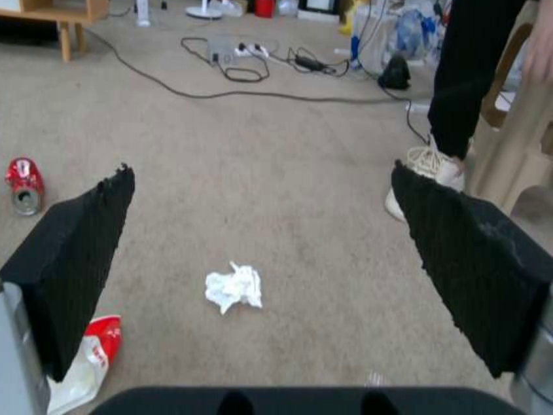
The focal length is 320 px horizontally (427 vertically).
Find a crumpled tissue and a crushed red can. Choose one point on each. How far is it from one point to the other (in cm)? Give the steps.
Crumpled tissue: pixel (234, 285), depth ≈ 60.2 cm
Crushed red can: pixel (24, 184), depth ≈ 69.3 cm
Gap in the image plane ≈ 48.1 cm
Depth gap = 69.3 - 60.2 = 9.1 cm
Total distance = √(gap in the image plane² + depth gap²) = √(48.1² + 9.1²) = 49.0 cm
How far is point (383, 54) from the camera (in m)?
1.973
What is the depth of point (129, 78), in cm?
144.4
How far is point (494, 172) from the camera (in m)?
0.927
